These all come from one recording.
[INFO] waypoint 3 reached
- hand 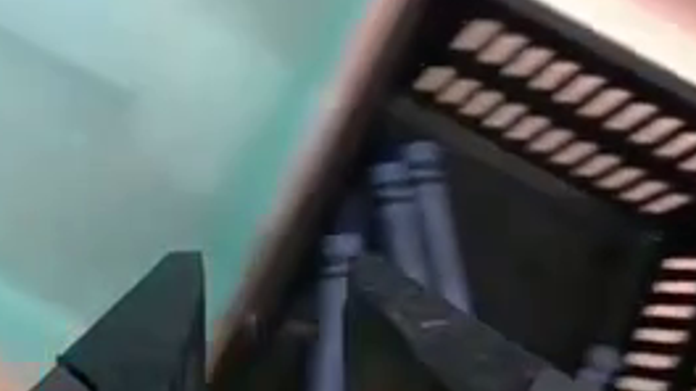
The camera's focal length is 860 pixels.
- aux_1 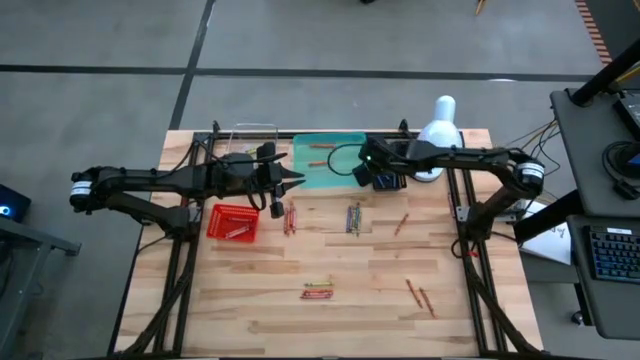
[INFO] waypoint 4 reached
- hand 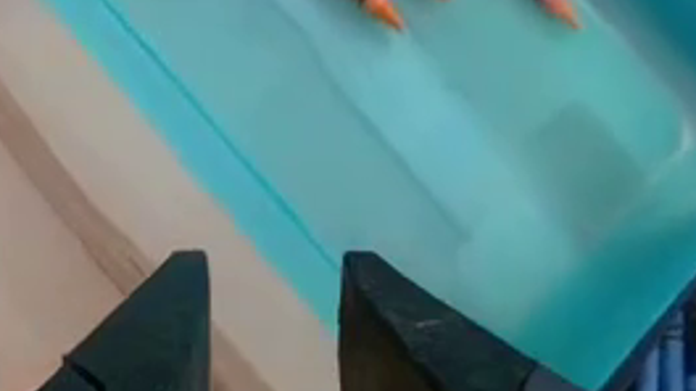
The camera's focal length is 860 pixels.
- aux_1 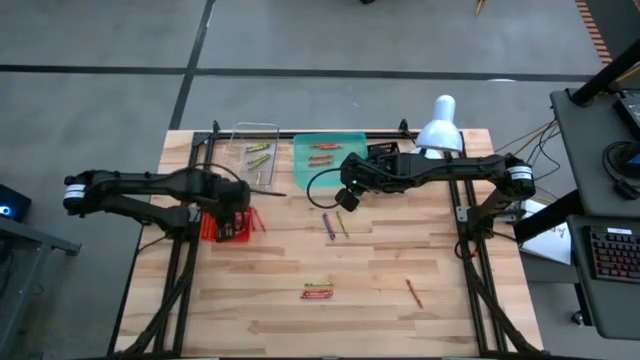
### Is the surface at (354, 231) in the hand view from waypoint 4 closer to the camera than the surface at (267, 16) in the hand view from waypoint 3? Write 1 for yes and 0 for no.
0

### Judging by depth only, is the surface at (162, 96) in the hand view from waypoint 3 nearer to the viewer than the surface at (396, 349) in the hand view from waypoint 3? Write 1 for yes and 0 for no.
0

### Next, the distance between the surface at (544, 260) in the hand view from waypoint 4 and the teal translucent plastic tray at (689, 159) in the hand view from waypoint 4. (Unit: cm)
7.3 centimetres

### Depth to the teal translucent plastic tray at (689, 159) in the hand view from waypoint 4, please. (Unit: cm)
35.0 centimetres

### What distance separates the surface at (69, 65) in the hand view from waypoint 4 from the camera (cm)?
28.9 centimetres

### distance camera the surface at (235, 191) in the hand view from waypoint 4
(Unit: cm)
27.2 centimetres

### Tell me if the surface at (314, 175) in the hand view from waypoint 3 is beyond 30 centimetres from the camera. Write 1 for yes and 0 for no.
0

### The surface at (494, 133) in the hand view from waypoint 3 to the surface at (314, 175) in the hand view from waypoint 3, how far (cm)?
8.0 centimetres

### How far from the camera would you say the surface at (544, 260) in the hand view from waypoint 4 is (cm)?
32.6 centimetres

